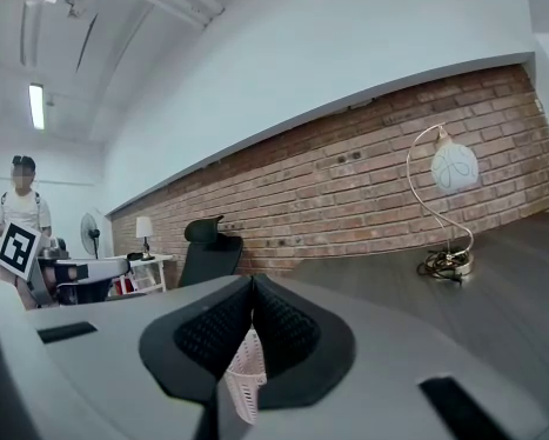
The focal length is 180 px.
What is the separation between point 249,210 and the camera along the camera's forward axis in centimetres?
107.4

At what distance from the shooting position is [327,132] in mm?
797

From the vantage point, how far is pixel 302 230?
918mm

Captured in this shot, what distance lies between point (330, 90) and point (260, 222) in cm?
78.4

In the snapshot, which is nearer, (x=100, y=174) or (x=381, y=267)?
(x=381, y=267)

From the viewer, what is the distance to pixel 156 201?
5.561ft

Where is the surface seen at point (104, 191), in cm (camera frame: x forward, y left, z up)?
(280.5, 365.6, 47.2)

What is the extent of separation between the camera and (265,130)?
2.702 ft

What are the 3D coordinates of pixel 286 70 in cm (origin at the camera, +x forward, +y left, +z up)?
(71.6, -7.8, 76.3)

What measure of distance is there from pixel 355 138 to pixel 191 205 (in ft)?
4.185

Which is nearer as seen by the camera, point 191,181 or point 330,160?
point 330,160

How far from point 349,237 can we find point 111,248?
4.328 metres

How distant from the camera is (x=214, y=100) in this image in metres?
0.980

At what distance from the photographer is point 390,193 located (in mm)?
700

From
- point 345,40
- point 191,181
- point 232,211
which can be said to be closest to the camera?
point 345,40

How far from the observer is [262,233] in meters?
1.042

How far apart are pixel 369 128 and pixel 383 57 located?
32.7 cm

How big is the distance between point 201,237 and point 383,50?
133.3cm

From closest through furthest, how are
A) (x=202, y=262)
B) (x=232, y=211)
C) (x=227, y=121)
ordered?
(x=227, y=121) < (x=202, y=262) < (x=232, y=211)

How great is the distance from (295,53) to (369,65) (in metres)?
0.394

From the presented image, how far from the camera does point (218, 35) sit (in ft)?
3.032

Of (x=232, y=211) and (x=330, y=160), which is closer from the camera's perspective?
(x=330, y=160)

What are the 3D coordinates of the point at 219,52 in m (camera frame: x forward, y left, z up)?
(0.929, 0.399, 1.250)
